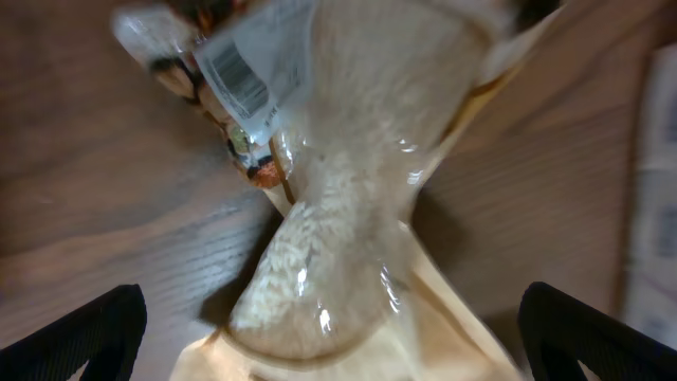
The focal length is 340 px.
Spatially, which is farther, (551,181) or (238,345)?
(551,181)

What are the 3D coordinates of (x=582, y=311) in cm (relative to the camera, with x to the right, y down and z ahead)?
(5.3, 2.6, 7.3)

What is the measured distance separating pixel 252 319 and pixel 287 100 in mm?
78

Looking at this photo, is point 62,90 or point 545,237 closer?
point 62,90

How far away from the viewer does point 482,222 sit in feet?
0.54

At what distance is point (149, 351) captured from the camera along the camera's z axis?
167 millimetres

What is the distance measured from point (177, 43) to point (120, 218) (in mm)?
82

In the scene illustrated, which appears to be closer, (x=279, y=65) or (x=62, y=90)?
(x=279, y=65)

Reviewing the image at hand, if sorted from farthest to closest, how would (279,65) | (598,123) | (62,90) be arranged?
(598,123)
(62,90)
(279,65)

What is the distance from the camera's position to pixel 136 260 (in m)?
0.15

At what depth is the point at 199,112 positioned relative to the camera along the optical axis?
141 millimetres

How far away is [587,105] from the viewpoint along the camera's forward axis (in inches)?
6.07

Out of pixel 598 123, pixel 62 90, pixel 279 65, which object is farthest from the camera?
pixel 598 123

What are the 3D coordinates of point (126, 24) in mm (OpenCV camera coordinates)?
(-70, -55, 113)

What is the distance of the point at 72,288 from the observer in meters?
0.16

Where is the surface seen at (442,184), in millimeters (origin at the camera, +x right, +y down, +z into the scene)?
(49, -2, 158)

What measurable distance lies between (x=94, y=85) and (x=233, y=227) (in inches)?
3.13

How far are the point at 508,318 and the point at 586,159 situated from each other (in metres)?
0.09

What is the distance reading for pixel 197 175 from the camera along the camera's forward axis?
0.486ft

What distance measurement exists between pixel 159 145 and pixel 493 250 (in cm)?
16.2

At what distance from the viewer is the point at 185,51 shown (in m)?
0.12

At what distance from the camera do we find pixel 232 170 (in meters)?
0.15
